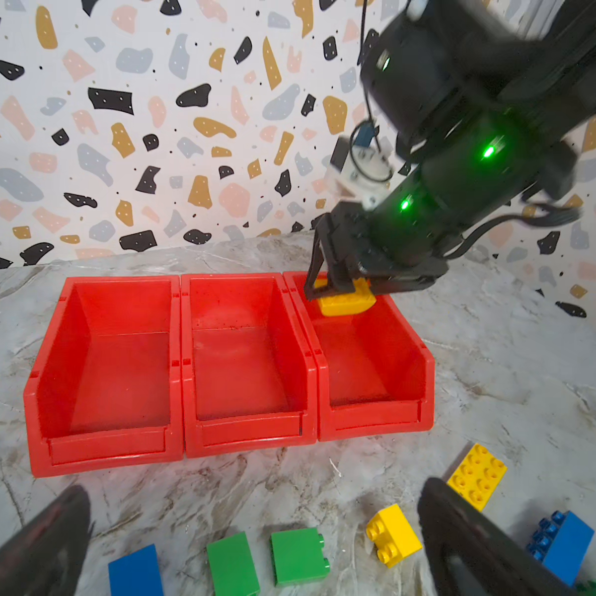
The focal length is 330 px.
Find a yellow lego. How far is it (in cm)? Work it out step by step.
Location: (390, 530)
Opposite edges: (376, 545), (409, 525)
Size in pixels = sqrt((409 - 376)^2 + (545 - 525)^2) = 39 px
Real size: about 3.2 cm
Distance = focal length * real size / size in pixels = 330 * 3.2 / 39 = 27.1 cm
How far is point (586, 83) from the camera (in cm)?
14.5
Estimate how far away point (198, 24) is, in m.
0.414
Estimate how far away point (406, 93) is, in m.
0.208
